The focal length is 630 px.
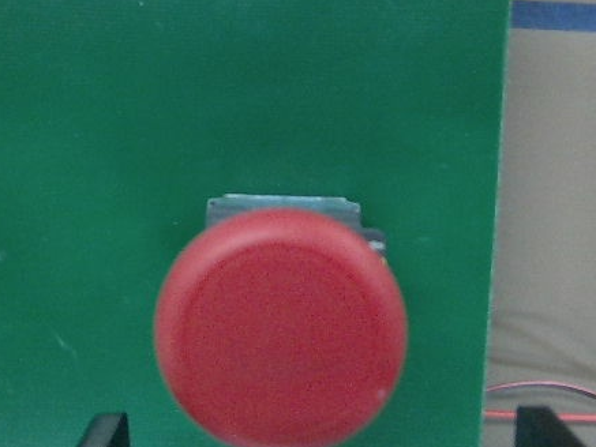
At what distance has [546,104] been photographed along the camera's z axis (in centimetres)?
23.6

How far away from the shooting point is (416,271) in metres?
0.168

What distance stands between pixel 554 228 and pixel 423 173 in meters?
0.103

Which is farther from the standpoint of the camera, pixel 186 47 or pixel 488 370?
pixel 488 370

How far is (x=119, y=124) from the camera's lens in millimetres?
160

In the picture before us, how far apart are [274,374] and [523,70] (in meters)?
0.160

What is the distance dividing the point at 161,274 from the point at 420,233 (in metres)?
0.069

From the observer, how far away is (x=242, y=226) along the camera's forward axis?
133 millimetres

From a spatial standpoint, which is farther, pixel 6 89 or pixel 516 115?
pixel 516 115

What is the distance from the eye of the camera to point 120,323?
168 millimetres

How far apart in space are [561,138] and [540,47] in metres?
0.034

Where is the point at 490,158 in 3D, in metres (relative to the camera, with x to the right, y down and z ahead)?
(0.049, -0.017, 0.163)

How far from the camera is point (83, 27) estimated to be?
0.512 ft

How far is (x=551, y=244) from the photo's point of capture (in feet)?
0.802

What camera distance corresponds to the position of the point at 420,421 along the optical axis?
6.87 inches

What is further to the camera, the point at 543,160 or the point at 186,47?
the point at 543,160

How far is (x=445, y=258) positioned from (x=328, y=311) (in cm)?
4.9

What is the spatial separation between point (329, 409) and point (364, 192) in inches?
2.24

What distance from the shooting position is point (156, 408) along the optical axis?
6.79 inches

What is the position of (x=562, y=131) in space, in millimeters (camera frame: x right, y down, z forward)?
(98, -34, 238)

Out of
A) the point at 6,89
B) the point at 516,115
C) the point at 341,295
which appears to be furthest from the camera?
the point at 516,115

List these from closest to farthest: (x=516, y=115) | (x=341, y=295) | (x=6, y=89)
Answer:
(x=341, y=295)
(x=6, y=89)
(x=516, y=115)

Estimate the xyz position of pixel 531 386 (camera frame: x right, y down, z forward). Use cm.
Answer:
(9.0, 6.3, 25.3)
